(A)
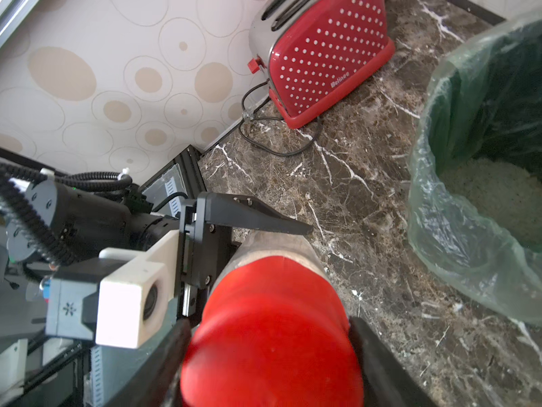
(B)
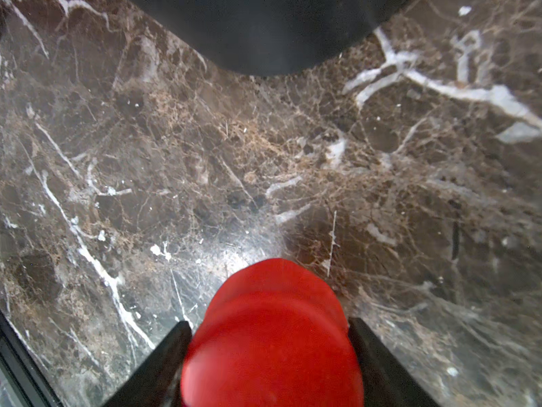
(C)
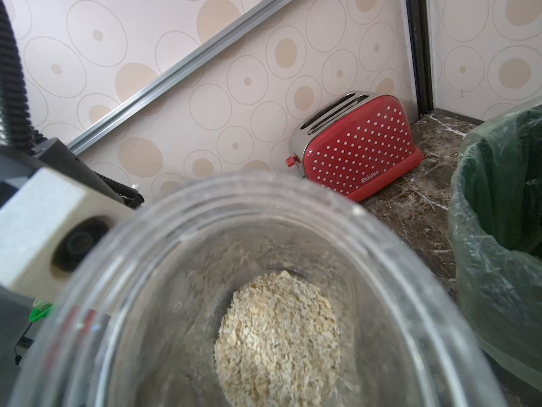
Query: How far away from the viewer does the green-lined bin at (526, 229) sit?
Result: In camera coordinates, the green-lined bin at (526, 229) has a depth of 27.2 centimeters.
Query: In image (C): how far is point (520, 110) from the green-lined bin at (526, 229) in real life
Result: The real-world distance between the green-lined bin at (526, 229) and point (520, 110) is approximately 14.7 centimeters.
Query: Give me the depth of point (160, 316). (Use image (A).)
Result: Measured from the camera, point (160, 316) is 12.6 centimeters away.
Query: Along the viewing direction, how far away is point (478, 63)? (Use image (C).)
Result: The range from the camera to point (478, 63) is 51.6 centimeters.
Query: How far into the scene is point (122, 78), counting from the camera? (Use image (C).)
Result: The distance between the lens and point (122, 78) is 50.1 centimeters.
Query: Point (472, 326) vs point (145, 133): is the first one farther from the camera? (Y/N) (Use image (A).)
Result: N
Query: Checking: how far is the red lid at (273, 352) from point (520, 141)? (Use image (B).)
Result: The straight-line distance between the red lid at (273, 352) and point (520, 141) is 12.7 centimeters.
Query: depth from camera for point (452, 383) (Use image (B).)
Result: Point (452, 383) sits 11.1 centimeters from the camera.
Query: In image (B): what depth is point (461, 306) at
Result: Looking through the camera, point (461, 306) is about 10.8 centimeters away.
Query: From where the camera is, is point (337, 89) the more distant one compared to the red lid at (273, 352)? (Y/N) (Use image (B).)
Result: Y
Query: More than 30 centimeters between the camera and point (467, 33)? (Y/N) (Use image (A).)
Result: Y
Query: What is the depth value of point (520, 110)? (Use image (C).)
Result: Point (520, 110) is at a depth of 20.8 centimeters.
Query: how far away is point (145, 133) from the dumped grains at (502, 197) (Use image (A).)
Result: The dumped grains at (502, 197) and point (145, 133) are 77.2 centimeters apart.
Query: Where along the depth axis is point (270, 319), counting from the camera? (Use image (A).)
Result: The distance between the camera and point (270, 319) comes out to 7.3 centimeters.
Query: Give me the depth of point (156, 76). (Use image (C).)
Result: The estimated depth of point (156, 76) from the camera is 51.4 centimeters.
